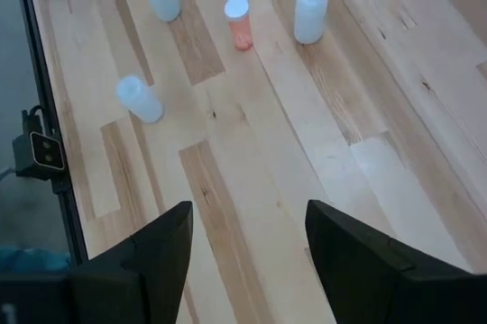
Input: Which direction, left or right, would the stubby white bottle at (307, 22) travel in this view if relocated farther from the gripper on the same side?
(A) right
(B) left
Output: (A) right
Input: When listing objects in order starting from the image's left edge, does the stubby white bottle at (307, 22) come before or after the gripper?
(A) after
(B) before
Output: (A) after
